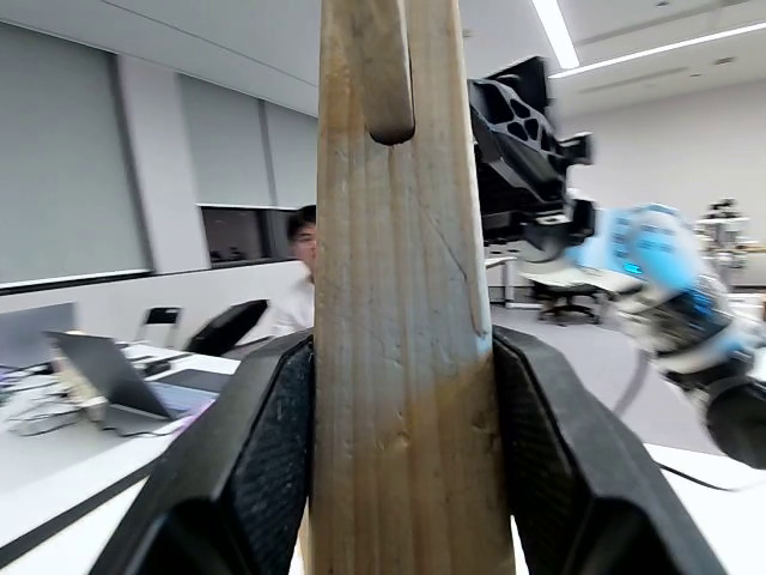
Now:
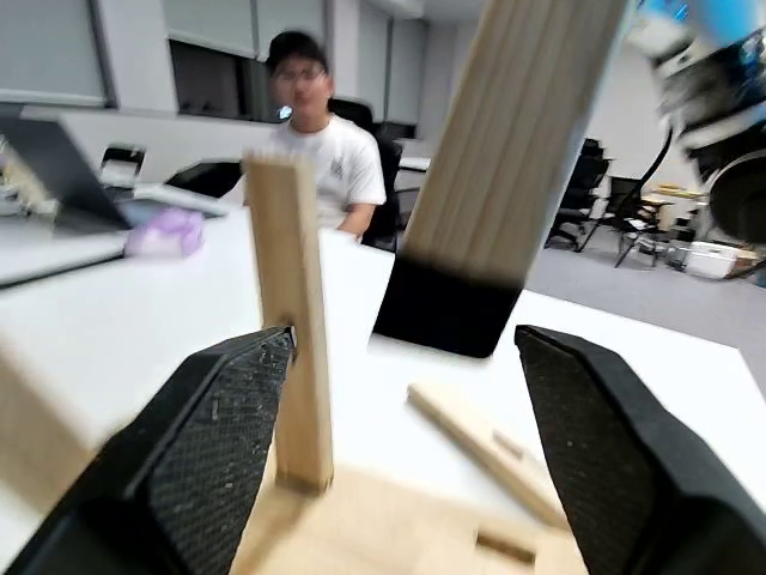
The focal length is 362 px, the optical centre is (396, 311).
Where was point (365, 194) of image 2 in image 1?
hidden
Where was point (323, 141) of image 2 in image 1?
hidden
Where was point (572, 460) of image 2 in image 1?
on the gripper
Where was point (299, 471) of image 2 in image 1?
out of view
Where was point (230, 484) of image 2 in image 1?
on the gripper
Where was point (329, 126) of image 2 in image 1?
hidden
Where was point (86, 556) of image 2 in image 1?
on the gripper
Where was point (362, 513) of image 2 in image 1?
out of view
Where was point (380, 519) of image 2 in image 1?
out of view
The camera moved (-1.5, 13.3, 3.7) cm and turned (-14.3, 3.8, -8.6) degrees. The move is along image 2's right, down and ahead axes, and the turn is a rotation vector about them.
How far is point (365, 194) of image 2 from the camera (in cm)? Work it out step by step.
Same point in image 1: hidden, so can't triangulate
Estimated depth ≈ 134.8 cm
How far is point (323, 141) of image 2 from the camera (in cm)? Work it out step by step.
Same point in image 1: hidden, so can't triangulate
Estimated depth ≈ 129.4 cm
